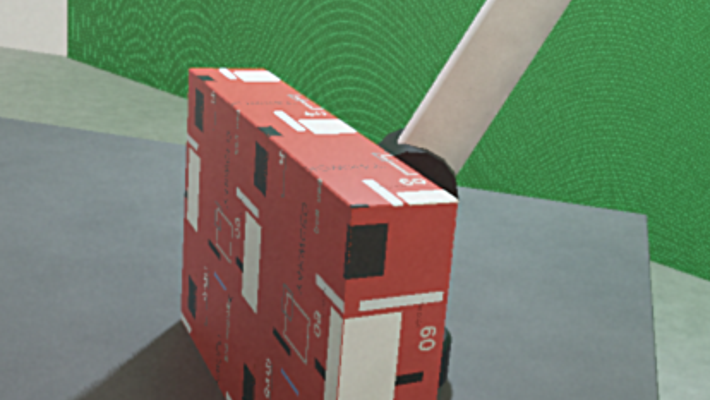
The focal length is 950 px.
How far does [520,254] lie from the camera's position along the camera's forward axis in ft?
3.021

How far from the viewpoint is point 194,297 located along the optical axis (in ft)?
2.310

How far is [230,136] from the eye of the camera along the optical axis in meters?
0.600

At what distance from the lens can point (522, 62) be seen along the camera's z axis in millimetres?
592

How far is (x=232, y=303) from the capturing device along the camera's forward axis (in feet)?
2.016

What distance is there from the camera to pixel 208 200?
25.84 inches

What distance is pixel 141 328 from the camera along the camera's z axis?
28.74 inches

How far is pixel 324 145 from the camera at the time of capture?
52.3cm
